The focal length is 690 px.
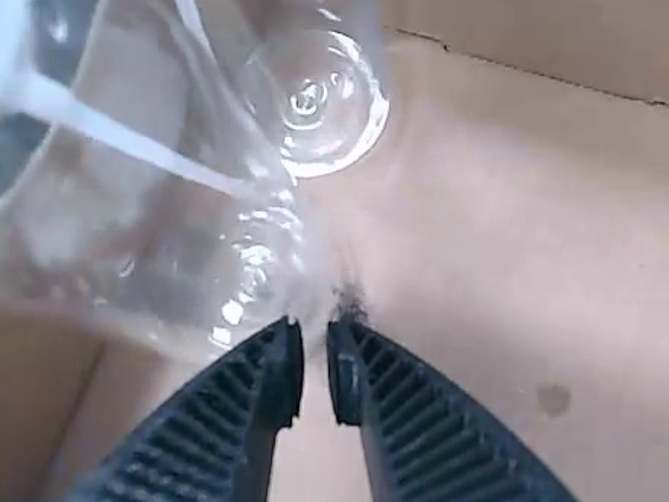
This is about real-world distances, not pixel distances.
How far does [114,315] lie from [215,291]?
0.02 m

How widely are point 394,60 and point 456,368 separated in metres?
0.07

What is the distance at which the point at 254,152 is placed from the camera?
166 millimetres

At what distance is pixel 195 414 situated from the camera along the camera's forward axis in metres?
0.10

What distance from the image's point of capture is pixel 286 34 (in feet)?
0.55

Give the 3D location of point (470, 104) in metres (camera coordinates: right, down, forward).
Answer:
(0.032, -0.034, 0.160)

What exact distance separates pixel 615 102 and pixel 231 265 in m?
0.10

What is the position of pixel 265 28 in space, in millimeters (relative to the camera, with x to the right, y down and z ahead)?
(-16, -53, 167)

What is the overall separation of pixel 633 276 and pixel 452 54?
0.216ft

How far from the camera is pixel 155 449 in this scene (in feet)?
0.32

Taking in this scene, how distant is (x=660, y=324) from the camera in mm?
141

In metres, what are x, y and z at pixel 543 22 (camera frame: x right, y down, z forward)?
(0.041, -0.045, 0.135)

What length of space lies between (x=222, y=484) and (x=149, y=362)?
0.248 ft

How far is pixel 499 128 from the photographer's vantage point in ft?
0.52

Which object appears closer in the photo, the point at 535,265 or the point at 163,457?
the point at 163,457

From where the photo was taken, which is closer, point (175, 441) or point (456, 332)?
point (175, 441)

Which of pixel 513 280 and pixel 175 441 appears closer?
pixel 175 441

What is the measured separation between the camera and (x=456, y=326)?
15.0 centimetres

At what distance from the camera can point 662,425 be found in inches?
5.38

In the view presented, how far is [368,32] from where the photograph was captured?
0.16 meters
